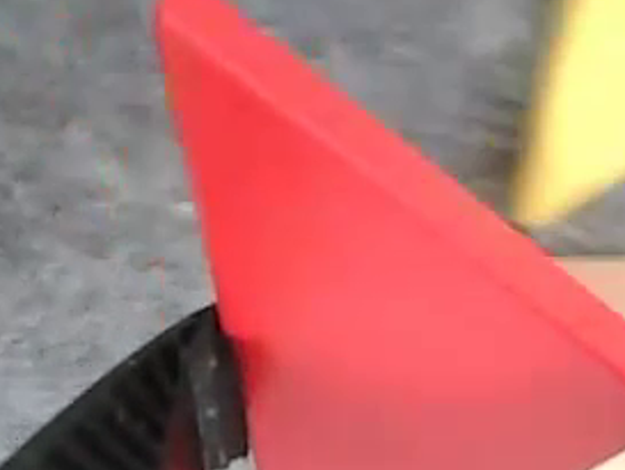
[request] What distance separates the point at (367, 365) from the camera?
[reply] 120 mm
[request] Give me the range from the camera to the red triangle at (394, 324).
[reply] 114 mm
[request] how far between the red triangle at (394, 324) and the point at (516, 60)
[reply] 50 mm
[request] Which of the point at (516, 60) and the point at (232, 296) is at the front, depth-wise?
[reply] the point at (232, 296)
